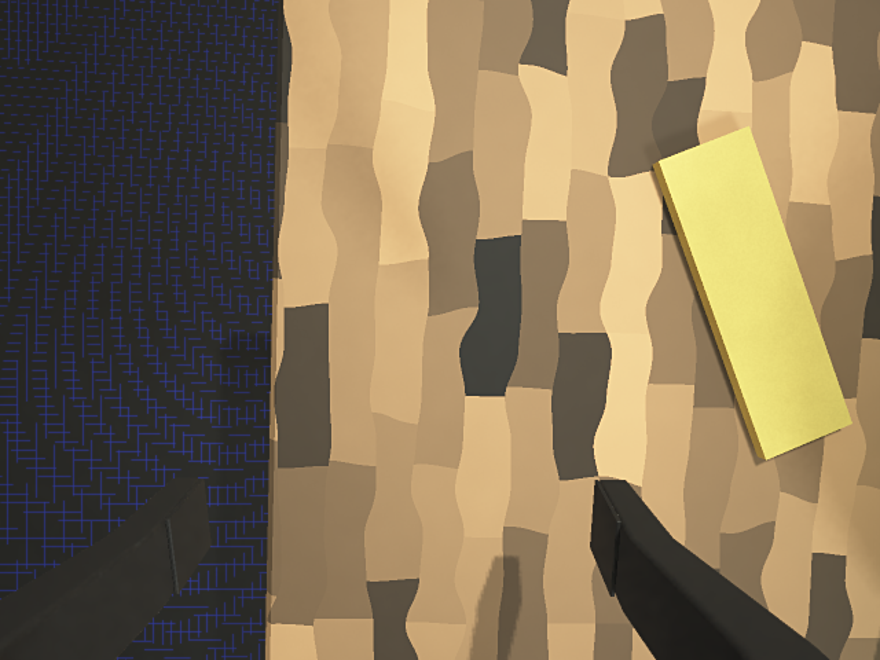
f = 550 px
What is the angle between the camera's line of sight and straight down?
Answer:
5 degrees
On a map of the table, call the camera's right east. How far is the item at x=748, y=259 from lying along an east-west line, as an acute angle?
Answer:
69 degrees
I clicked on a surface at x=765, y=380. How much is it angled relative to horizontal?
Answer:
0 degrees
